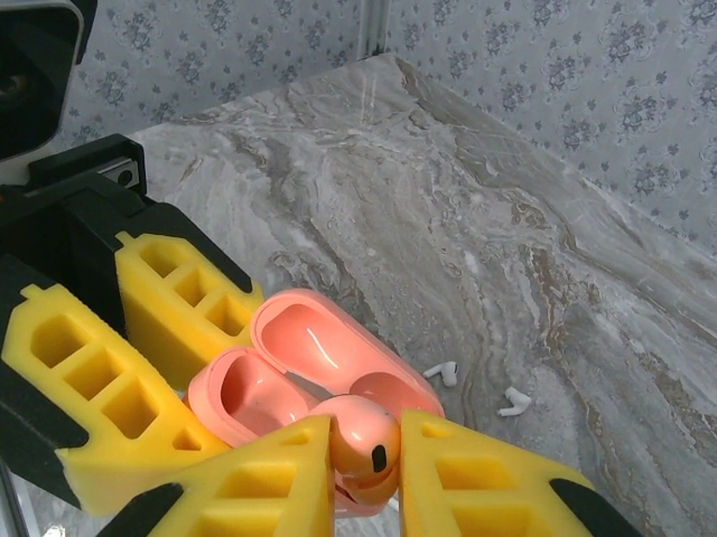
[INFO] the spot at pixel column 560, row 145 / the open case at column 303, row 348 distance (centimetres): 65
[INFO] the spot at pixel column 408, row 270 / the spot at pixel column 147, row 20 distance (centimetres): 49
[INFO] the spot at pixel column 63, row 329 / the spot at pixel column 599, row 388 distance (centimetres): 44
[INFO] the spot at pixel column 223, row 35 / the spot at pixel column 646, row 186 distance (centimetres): 65
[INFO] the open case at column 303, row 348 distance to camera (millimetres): 115
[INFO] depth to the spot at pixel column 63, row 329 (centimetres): 10
